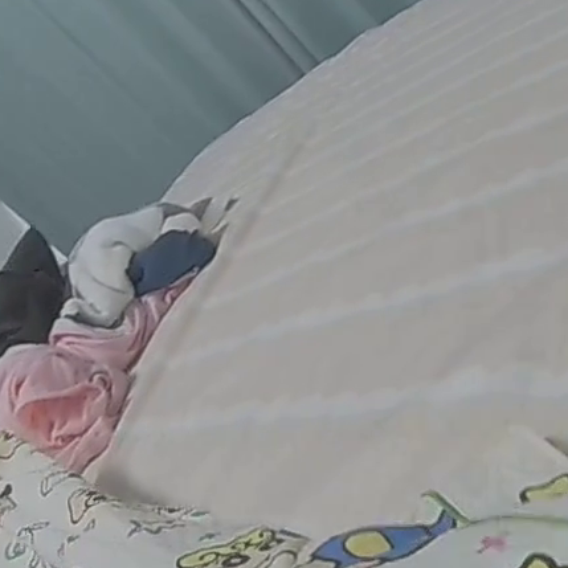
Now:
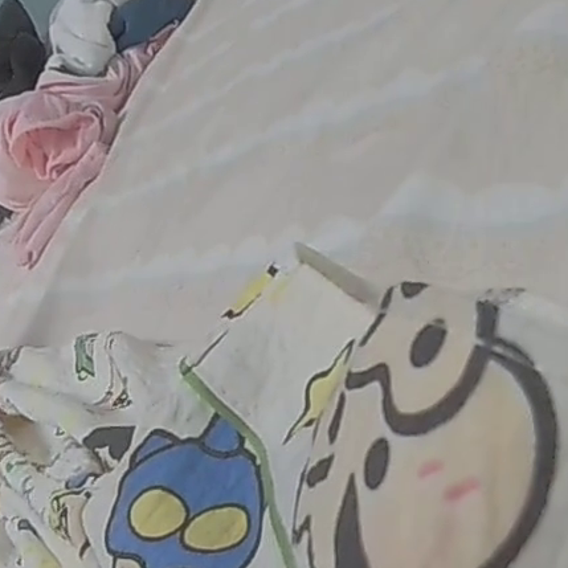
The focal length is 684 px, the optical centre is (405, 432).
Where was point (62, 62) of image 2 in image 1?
[78, 309]
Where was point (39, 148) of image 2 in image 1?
[45, 416]
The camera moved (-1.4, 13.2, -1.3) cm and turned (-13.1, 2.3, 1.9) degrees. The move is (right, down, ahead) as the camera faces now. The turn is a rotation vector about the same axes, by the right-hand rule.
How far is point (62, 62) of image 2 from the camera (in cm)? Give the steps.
In image 1: (78, 309)
Lens distortion: too large to triangulate
Estimated depth ≈ 66.0 cm
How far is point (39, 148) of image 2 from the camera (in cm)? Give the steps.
In image 1: (45, 416)
Lens distortion: too large to triangulate
Estimated depth ≈ 57.5 cm
